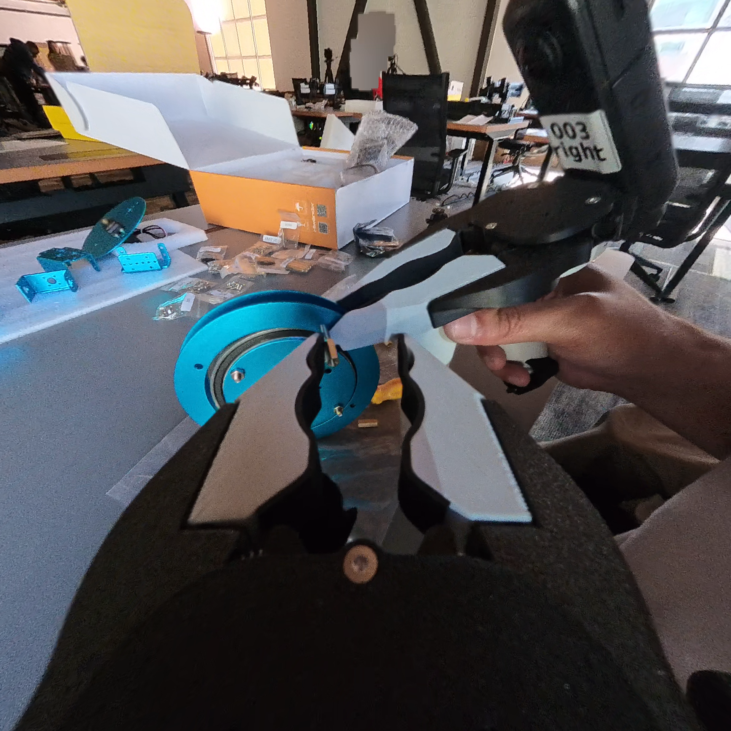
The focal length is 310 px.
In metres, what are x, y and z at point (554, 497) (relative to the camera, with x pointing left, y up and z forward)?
(-0.041, -0.029, 0.066)

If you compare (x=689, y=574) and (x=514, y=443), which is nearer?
(x=514, y=443)

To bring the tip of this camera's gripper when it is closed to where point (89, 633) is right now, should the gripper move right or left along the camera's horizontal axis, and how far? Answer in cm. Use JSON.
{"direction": "left", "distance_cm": 4.2}

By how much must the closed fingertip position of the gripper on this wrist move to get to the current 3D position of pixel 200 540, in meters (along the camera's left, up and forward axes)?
(0.031, -0.048, -0.094)

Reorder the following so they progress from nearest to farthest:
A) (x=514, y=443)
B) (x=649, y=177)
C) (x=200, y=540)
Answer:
1. (x=200, y=540)
2. (x=514, y=443)
3. (x=649, y=177)

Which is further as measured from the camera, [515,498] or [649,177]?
[649,177]

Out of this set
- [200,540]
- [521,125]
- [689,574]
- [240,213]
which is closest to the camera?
[200,540]

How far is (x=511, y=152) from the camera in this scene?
3922 mm

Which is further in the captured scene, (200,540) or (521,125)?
(521,125)

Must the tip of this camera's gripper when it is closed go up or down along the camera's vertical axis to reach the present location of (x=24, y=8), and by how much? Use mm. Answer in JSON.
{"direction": "up", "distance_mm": 5147}

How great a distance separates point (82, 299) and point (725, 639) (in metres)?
0.587

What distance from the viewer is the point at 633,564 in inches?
7.97

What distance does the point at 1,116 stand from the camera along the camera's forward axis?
11.985ft

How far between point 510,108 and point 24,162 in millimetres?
2803

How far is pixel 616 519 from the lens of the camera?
1.108 ft

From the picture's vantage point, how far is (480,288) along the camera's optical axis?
13.7 centimetres

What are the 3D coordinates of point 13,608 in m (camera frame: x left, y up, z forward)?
(0.180, -0.124, 0.156)

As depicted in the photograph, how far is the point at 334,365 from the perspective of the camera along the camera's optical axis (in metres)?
0.167

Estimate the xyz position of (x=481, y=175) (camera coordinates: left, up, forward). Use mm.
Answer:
(-930, 1517, 2451)

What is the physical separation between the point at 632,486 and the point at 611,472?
0.074ft

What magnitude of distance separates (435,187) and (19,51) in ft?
18.135

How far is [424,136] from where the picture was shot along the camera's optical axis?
6.488 feet

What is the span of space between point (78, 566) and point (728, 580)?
34.6 cm

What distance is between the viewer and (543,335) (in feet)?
0.533

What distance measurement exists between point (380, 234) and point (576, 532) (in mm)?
491

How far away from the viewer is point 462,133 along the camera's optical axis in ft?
7.527

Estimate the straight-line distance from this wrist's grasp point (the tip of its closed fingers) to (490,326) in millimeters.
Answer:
64
